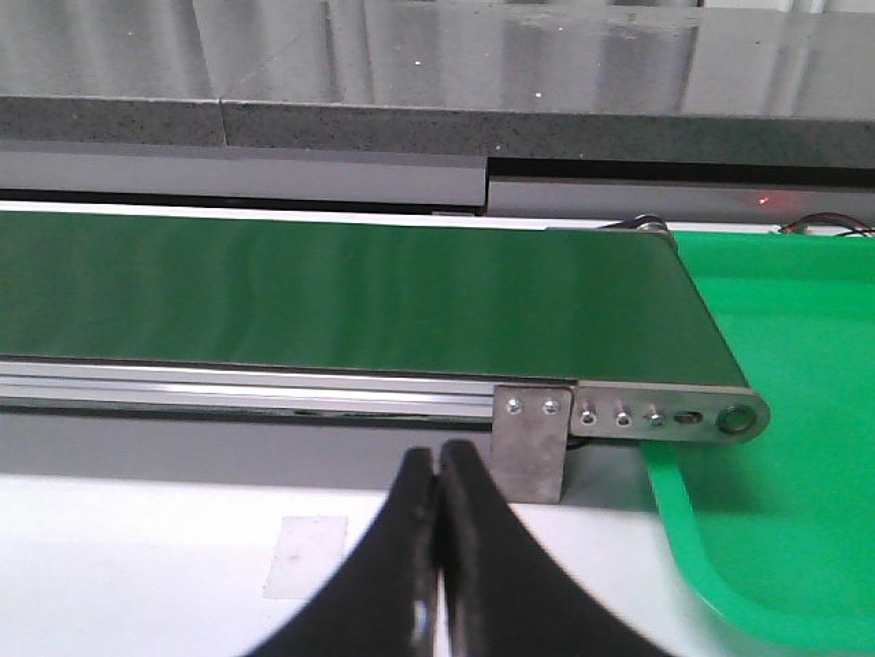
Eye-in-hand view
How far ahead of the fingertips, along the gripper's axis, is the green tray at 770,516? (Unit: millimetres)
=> 164 millimetres from the fingertips.
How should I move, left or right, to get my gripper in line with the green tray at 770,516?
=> Right!
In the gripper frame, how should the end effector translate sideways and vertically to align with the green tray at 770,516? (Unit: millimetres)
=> Move the gripper 151 millimetres right and 127 millimetres down.
